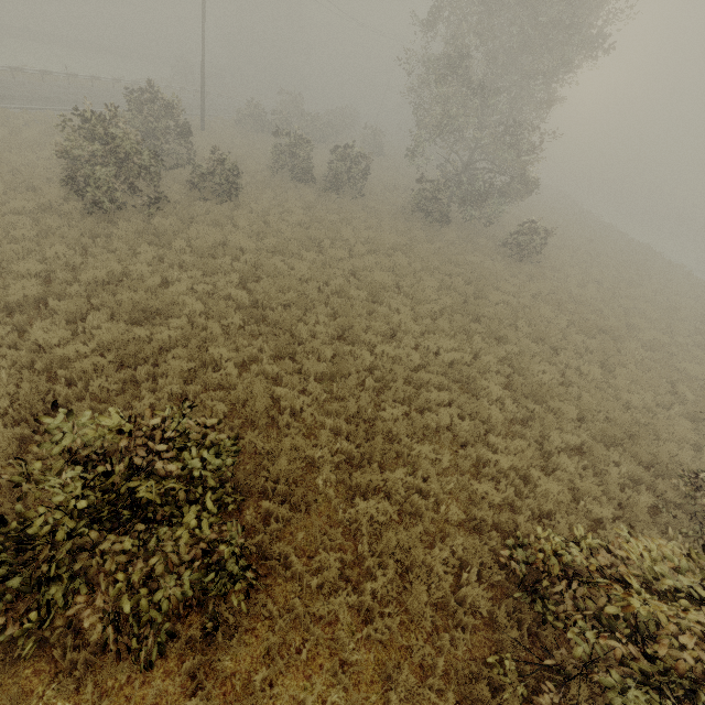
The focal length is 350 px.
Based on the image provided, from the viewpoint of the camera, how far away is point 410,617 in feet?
17.3

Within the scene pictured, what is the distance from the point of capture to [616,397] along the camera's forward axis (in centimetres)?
1118

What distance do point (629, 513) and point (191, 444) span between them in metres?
8.82

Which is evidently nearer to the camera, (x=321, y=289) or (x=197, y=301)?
(x=197, y=301)

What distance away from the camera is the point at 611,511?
7.46 metres

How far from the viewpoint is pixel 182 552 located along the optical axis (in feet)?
11.1

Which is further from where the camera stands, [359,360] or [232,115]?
[232,115]

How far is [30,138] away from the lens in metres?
16.2

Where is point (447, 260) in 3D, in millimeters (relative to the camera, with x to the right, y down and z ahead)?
(4676, -4513, 17297)

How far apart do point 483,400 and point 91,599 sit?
849 cm

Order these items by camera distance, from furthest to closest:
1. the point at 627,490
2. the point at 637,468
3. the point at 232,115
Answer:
the point at 232,115 → the point at 637,468 → the point at 627,490

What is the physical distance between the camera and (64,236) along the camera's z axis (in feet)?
34.9

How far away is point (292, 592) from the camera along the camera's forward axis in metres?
5.22

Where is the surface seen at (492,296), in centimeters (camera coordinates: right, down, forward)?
(570, -226, 1431)

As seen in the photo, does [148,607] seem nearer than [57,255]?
Yes

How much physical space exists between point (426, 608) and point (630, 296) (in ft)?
67.9

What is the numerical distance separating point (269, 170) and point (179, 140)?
560 centimetres

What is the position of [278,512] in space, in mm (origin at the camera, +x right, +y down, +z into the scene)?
(-1237, 2666, 5863)

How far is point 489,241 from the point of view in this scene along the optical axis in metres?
20.8

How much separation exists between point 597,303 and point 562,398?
996 centimetres

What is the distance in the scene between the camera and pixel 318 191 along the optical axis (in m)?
21.4

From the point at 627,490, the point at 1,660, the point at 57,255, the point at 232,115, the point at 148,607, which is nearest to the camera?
the point at 148,607

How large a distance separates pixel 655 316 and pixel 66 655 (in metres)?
23.3
